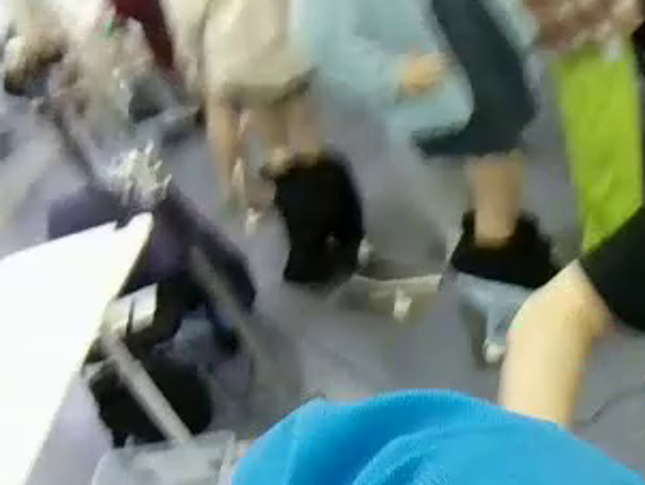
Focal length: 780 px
Q1. i need the depth for the surface at (204, 168)
A1. 14.5 ft

Q2. Estimate how far from the lens the surface at (346, 76) is.
A2. 5.7 ft

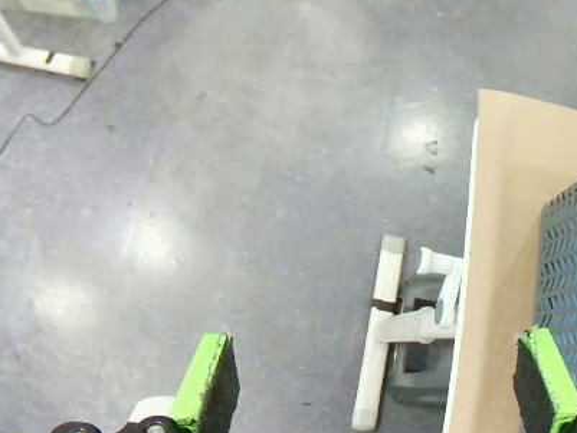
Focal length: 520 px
Q3. i need the depth for the floor at (186, 114)
A3. 4.7 ft

Q4. Estimate how far from the lens the surface at (387, 413) is.
A4. 4.1 ft

